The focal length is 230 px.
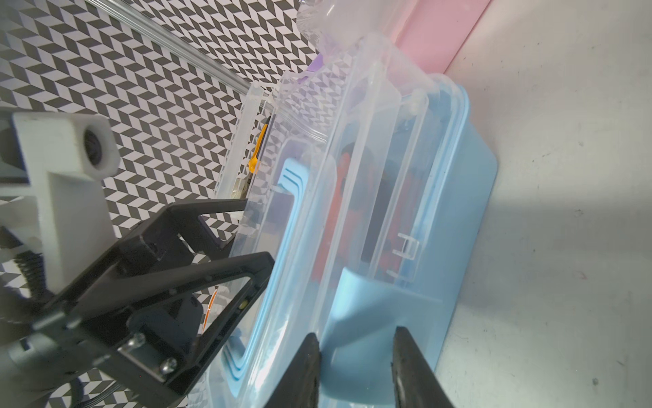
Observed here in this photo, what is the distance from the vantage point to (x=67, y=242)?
11.7cm

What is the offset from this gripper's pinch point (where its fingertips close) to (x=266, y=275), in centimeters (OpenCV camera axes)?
(-4.6, -1.2, 4.7)

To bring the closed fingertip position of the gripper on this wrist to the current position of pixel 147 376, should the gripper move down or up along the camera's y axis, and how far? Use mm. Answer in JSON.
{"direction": "down", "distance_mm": 30}

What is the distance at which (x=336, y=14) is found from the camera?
0.177 m

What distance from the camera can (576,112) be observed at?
0.135 meters

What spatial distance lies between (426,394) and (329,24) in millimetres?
223

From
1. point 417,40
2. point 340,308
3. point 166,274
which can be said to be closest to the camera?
point 340,308

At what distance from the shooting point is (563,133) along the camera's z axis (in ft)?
0.451

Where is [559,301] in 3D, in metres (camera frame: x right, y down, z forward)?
(0.120, 0.046, 0.120)

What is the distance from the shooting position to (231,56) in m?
0.644

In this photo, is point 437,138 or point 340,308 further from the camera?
point 437,138

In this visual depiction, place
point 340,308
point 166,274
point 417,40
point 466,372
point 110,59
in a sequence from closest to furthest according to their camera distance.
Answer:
point 340,308 < point 166,274 < point 466,372 < point 417,40 < point 110,59

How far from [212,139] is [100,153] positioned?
0.645 meters

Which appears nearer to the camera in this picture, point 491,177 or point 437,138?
point 437,138

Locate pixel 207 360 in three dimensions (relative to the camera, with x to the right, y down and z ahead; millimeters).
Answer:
(-72, 82, 132)

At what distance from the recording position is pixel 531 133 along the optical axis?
15.0 cm

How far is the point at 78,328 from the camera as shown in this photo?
99 mm

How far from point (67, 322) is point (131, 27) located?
2.613ft

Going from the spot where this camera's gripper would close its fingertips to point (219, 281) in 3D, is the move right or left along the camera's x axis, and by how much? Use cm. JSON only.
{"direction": "left", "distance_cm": 6.8}

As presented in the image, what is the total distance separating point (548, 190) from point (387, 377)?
0.446ft

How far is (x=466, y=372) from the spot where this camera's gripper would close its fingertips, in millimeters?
102

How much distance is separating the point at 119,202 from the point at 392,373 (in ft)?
2.551

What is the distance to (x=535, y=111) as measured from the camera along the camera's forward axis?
15.3 centimetres

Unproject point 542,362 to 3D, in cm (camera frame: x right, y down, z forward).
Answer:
(10.9, 7.5, 11.8)

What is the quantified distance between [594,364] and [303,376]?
0.137 metres

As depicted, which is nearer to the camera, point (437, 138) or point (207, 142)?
point (437, 138)

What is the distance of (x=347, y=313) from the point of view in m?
0.087
